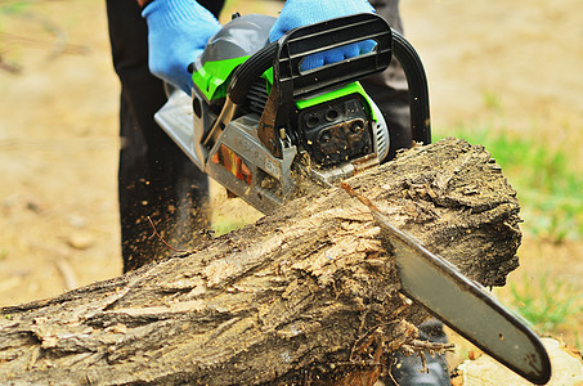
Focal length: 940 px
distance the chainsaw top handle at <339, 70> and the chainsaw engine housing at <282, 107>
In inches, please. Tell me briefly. Straight line: 3.5 inches.
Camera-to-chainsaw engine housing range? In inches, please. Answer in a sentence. It's 45.5 inches away.
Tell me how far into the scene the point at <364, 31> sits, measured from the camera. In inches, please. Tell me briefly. Roughly 46.0 inches from the viewpoint.
